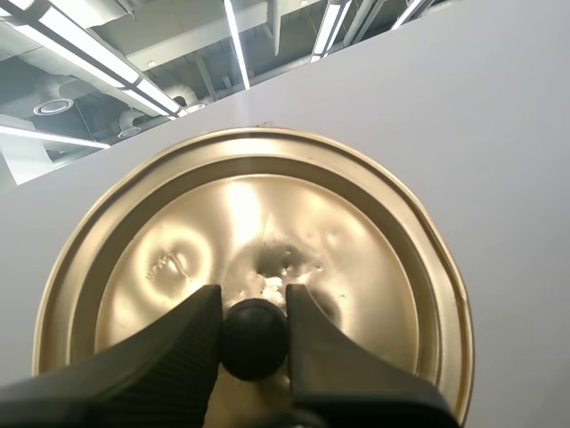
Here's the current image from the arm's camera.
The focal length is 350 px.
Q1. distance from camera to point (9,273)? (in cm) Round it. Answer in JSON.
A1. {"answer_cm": 26}

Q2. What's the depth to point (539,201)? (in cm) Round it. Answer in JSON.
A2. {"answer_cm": 27}

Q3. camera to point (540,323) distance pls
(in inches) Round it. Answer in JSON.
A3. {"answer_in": 10}

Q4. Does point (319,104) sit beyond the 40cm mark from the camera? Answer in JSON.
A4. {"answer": false}

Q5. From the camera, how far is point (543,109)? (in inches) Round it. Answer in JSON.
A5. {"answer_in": 12}

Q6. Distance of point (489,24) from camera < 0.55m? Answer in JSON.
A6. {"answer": true}

